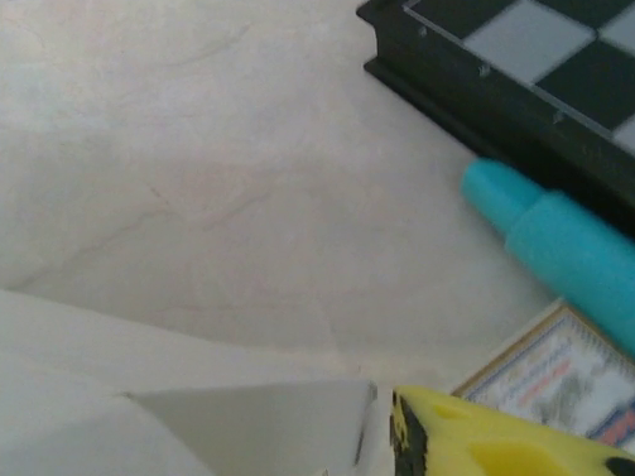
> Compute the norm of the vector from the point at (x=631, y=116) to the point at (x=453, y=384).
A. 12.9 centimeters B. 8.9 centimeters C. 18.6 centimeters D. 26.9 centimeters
A. 12.9 centimeters
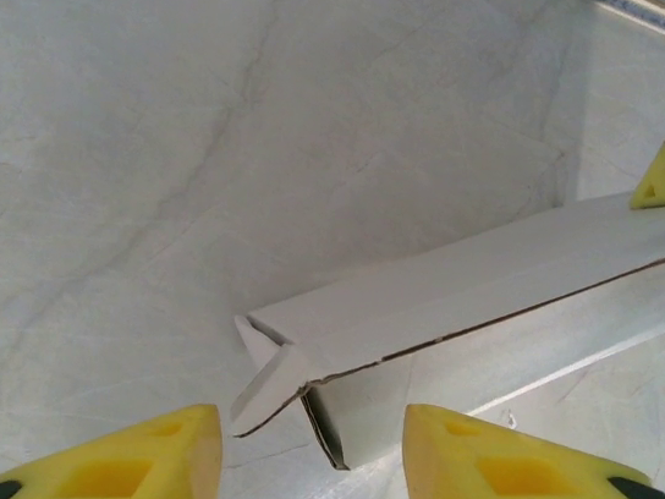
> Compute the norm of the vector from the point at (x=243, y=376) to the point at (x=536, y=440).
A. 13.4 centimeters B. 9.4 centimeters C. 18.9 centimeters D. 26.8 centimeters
C. 18.9 centimeters
